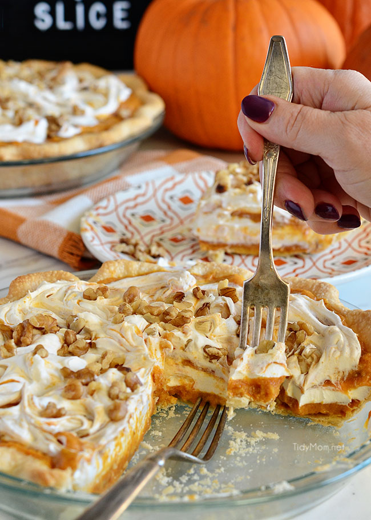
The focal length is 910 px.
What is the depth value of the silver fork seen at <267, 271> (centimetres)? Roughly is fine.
50
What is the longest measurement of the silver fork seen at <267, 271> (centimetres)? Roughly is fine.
17
